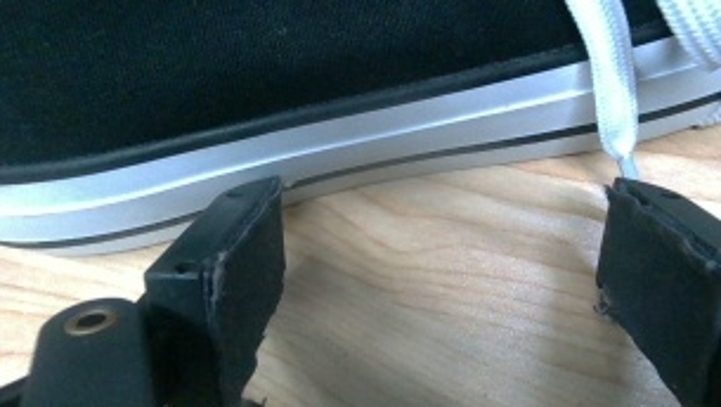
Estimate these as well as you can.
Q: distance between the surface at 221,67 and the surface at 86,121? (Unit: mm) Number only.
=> 23
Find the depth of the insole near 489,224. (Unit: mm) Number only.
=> No insole in this image.
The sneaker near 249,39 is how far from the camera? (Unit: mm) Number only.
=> 82
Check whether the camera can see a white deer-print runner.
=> No.
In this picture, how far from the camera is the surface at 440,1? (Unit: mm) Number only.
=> 87
